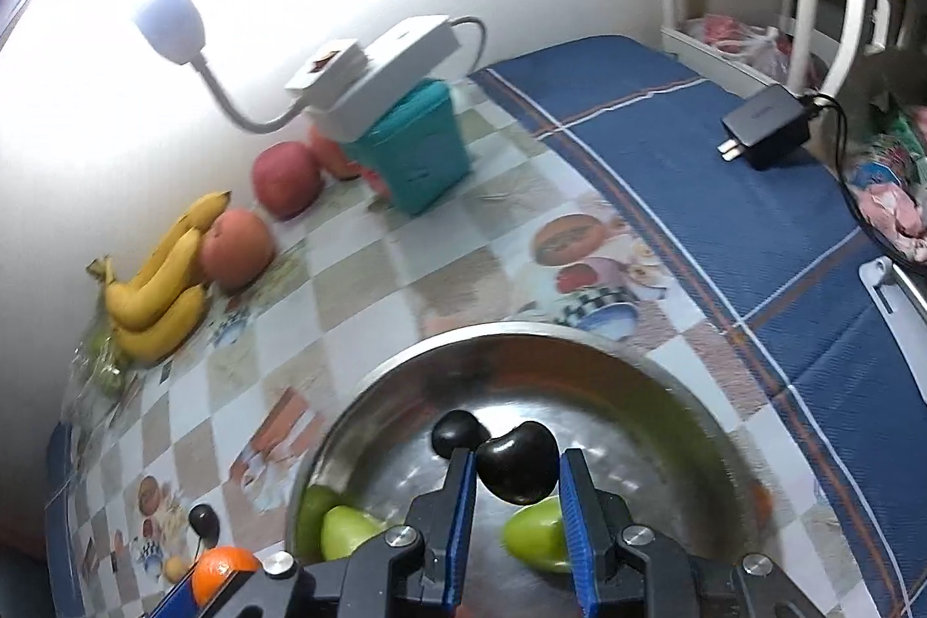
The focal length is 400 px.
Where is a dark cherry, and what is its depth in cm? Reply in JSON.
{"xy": [516, 465], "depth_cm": 11.8}
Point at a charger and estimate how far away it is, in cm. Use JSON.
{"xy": [767, 128], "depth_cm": 21.8}
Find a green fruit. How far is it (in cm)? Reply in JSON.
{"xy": [345, 527], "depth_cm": 17.9}
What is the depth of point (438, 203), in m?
0.296
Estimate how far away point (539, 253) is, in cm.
25.4
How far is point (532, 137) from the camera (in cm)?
30.7
